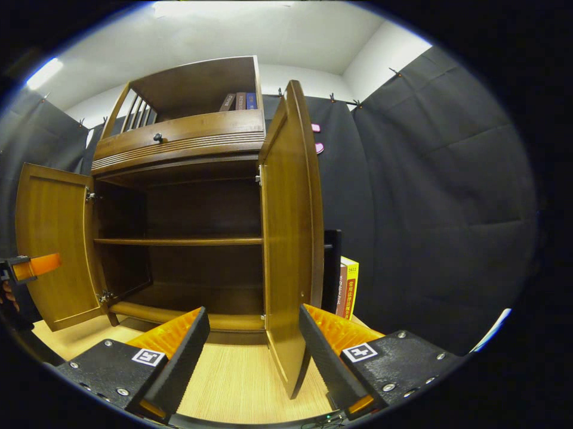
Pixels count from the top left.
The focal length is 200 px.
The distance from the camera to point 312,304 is 15.7 cm.
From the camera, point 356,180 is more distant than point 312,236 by 89.8 cm.
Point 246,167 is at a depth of 53.9 cm.
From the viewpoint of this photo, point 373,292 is 98.1 cm away.
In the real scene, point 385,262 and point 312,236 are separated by 100.3 cm, point to point.
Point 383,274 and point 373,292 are 14.8 cm apart.
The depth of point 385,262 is 95.4 cm.
